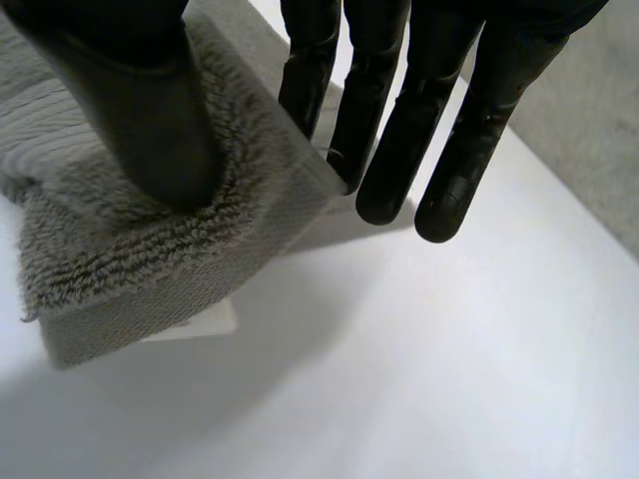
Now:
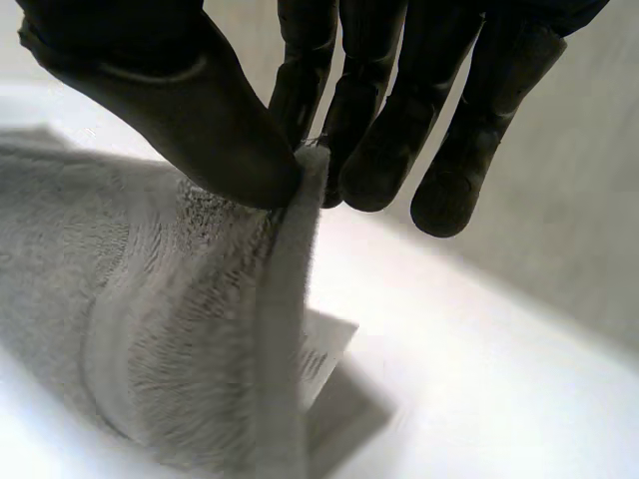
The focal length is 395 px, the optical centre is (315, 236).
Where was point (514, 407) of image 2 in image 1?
[530, 264]
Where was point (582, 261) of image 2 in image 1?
out of view
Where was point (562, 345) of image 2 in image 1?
[587, 233]
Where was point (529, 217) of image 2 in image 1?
[615, 87]
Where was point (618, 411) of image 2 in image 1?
[620, 301]
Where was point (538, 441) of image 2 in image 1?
[544, 298]
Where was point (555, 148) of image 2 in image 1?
out of view
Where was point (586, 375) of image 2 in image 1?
[601, 264]
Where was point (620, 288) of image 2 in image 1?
out of view
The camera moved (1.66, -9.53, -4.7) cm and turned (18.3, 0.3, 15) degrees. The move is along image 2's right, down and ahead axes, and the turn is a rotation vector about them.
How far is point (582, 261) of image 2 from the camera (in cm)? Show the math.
Match in image 1: out of view, so can't triangulate
Depth by eye ≈ 62.2 cm
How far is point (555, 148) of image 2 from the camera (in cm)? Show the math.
Match in image 1: out of view, so can't triangulate
Depth by eye ≈ 59.9 cm
